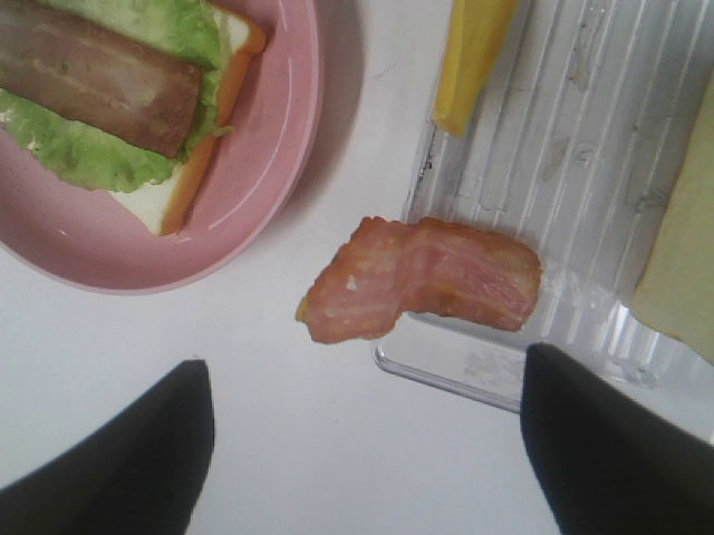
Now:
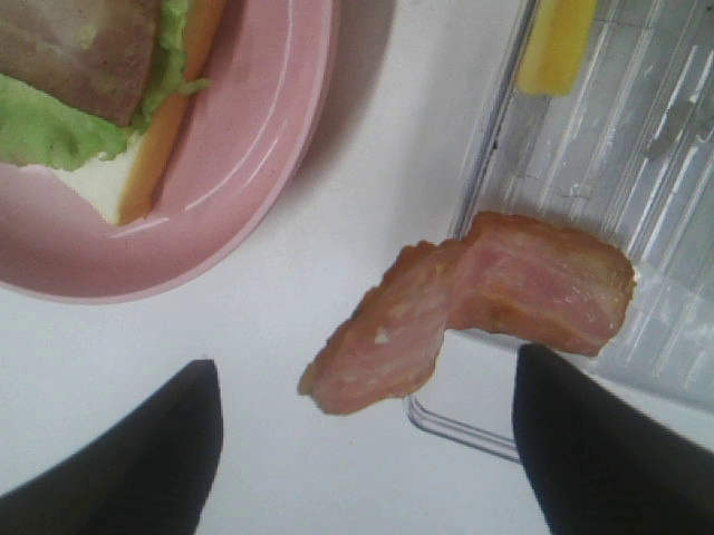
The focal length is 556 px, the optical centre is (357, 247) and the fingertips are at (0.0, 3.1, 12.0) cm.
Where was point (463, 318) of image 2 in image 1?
[419, 302]
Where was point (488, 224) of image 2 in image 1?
[432, 227]
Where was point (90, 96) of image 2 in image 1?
[149, 137]
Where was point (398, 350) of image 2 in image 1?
[364, 298]
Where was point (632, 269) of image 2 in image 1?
[538, 260]
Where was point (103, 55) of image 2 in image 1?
[159, 109]
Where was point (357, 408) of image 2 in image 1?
[337, 340]
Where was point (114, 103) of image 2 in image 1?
[166, 141]
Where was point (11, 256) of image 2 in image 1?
[75, 261]
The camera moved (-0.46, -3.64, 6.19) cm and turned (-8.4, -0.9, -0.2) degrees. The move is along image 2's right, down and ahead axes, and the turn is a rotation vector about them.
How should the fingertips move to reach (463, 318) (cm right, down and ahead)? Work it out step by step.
Same point in image 1: (419, 302)
Lens distortion: small
Without the rotation = (419, 302) rotated by (8.4, 0.9, 0.2) degrees = (428, 221)
Parallax in y = 221 - 318 = -97 px
Pixels from centre = 221 - 247 = -26 px
Depth = (focal length * move down - pixels from centre * move ahead) / parallax = (556 * (-3.64) - (-26) * 6.19) / (-97) = (-2023.84 - (-160.94)) / (-97) = -1862.9 / (-97) = 19.2 cm
Right of the camera = (x - centre x) * depth / focal length = (463 - 357) * 19.2 / 556 = 3.7 cm
Down from the camera = (y - centre y) * depth / focal length = (318 - 247) * 19.2 / 556 = 2.5 cm
From the fingertips = (right, down, depth) - fingertips = (3.7, 2.5, 19.2) - (0.0, 3.1, 12.0) = (3.7, -0.6, 7.2) cm
Between the fingers? no
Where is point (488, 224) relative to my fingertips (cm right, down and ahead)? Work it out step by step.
Same point in image 1: (432, 227)
Lens distortion: small
Without the rotation = (432, 227) rotated by (8.4, 0.9, 0.2) degrees = (442, 144)
Parallax in y = 144 - 224 = -80 px
Pixels from centre = 144 - 247 = -103 px
Depth = (focal length * move down - pixels from centre * move ahead) / parallax = (556 * (-3.64) - (-103) * 6.19) / (-80) = (-2023.84 - (-637.57)) / (-80) = -1386.27 / (-80) = 17.3 cm
Right of the camera = (x - centre x) * depth / focal length = (488 - 357) * 17.3 / 556 = 4.1 cm
Down from the camera = (y - centre y) * depth / focal length = (224 - 247) * 17.3 / 556 = -0.7 cm
From the fingertips = (right, down, depth) - fingertips = (4.1, -0.7, 17.3) - (0.0, 3.1, 12.0) = (4.1, -3.8, 5.3) cm
Between the fingers? no
